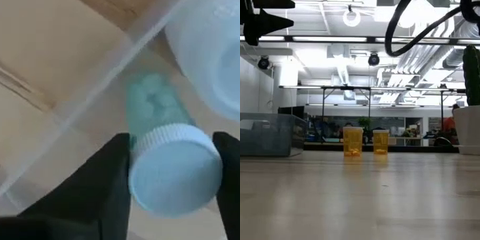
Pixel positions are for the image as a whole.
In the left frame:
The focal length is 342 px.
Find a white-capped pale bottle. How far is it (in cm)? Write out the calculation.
Location: (170, 170)
Opposite edges: (131, 146), (213, 142)
Span in pixels = √((213 − 131)² + (146 − 142)²) = 82 px
Real span ≈ 2.2 cm
Distance from the camera = focal length × real span ÷ span in pixels = 342 × 2.2 ÷ 82 = 9.2 cm
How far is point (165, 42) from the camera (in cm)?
14.8
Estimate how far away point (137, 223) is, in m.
0.184
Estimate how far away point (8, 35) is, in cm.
14.1
